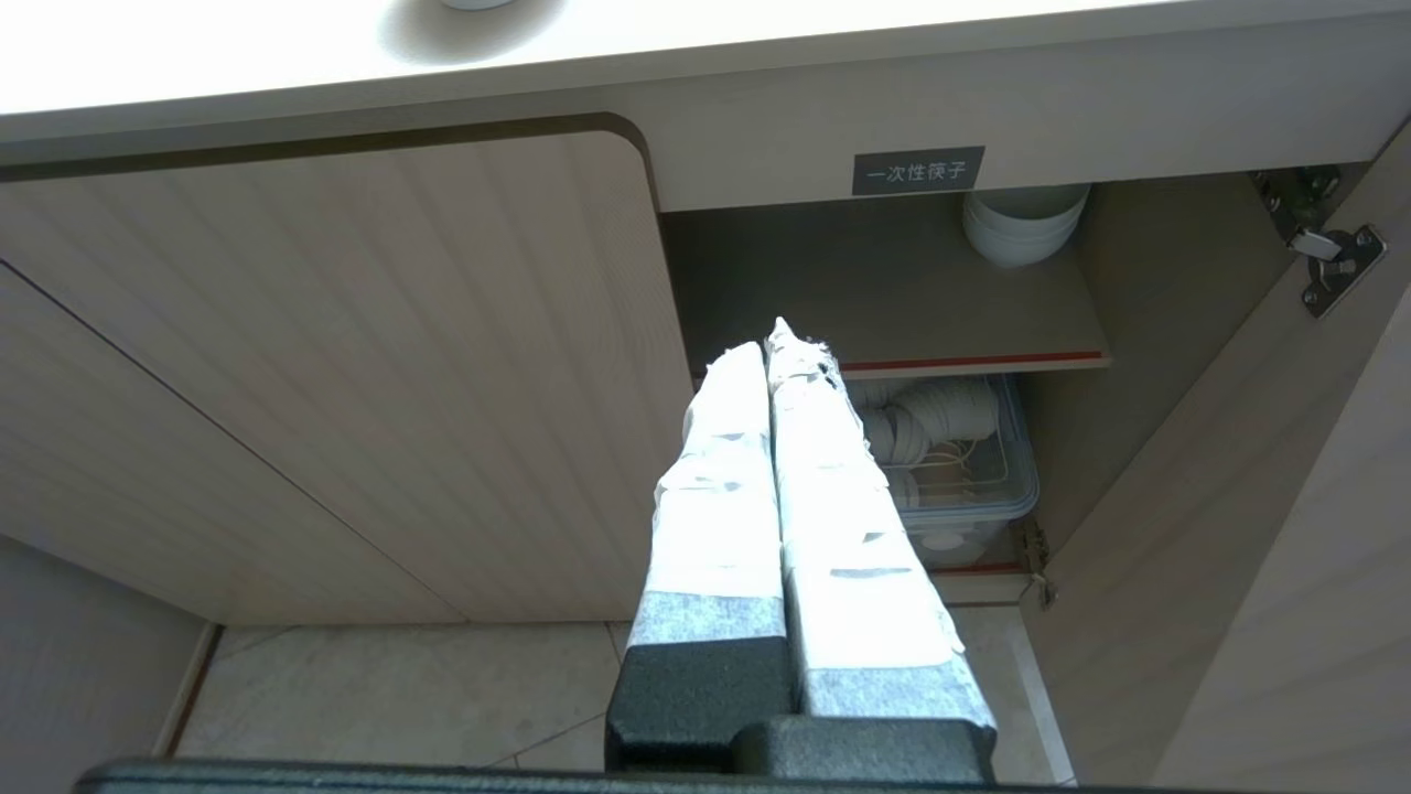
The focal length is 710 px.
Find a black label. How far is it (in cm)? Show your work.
Location: (933, 169)
Edge pixels: (853, 174), (979, 167)
Size in the image = √((979 - 853)² + (174 - 167)²) = 126 px
Physical size ≈ 6.7 cm
Depth = focal length × physical size / size in the image = 710 × 6.7 / 126 = 37.8 cm
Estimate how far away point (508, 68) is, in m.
0.316
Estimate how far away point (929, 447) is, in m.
0.898
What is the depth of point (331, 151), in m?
0.354
